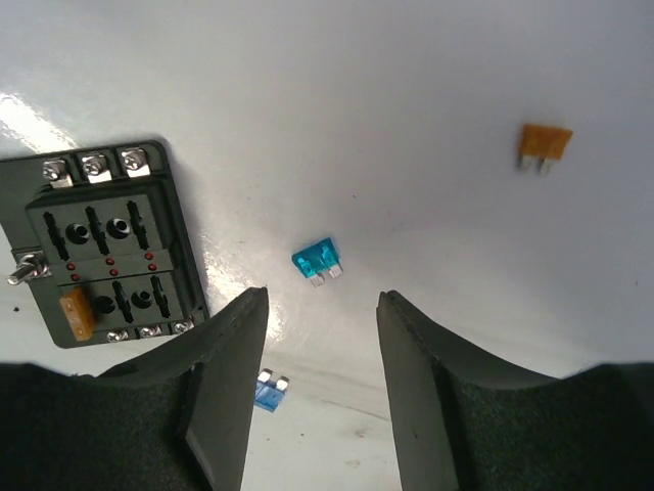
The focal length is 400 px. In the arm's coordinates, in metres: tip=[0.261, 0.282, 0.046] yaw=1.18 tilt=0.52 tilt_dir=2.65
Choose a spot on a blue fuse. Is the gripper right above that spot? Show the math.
Blue fuse: pixel (317, 260)
Spot straight below the gripper: (313, 265)
Error right in the picture ≈ 0.001 m
Error up in the picture ≈ 0.002 m
Picture right, in the arm's axes = (cos(yaw), sin(yaw)) = (cos(1.18), sin(1.18)) = (0.381, 0.925)
Picture up, in the arm's axes = (-sin(yaw), cos(yaw)) = (-0.925, 0.381)
Move = error right × picture right + error up × picture up = 0.001 × (0.381, 0.925) + 0.002 × (-0.925, 0.381) = (-0.001, 0.002) m
Goal = tip + move = (0.261, 0.282) + (-0.001, 0.002) = (0.260, 0.284) m
Length of the move = √((-0.001)² + 0.002²) = 0.002 m
Lined up (within 0.02 m)? 0.002 < 0.02, so yes
